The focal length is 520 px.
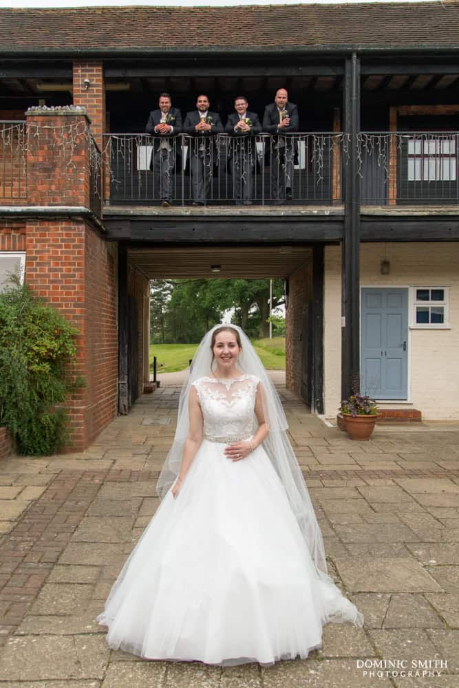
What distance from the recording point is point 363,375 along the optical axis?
9.72 m

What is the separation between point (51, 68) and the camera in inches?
331

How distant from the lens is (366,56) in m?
8.09

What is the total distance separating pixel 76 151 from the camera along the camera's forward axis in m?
6.74

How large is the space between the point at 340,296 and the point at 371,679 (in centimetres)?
771

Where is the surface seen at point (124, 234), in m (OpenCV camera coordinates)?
(-1.66, -1.72, 8.18)

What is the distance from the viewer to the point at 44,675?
2338mm

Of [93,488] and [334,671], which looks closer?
[334,671]

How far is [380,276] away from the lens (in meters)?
9.58

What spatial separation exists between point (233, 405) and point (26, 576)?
1811mm

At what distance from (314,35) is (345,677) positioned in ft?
31.7

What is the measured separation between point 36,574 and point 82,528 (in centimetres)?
81

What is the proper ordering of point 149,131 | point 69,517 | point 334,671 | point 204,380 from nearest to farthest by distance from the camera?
point 334,671 → point 204,380 → point 69,517 → point 149,131

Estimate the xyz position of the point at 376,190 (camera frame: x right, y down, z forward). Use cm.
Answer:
(273, -285, 964)

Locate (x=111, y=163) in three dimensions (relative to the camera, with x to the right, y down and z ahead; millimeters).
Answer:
(-2176, -3322, 9562)

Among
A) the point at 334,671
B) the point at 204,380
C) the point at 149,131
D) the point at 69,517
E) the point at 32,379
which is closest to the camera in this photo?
the point at 334,671

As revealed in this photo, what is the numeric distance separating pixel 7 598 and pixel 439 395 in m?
8.34

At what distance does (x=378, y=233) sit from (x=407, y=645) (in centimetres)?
682

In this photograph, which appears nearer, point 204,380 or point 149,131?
point 204,380

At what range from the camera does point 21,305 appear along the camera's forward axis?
630 cm

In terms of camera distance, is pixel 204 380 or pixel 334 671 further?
pixel 204 380

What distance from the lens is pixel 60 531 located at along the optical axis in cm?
408

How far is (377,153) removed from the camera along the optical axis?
32.1ft
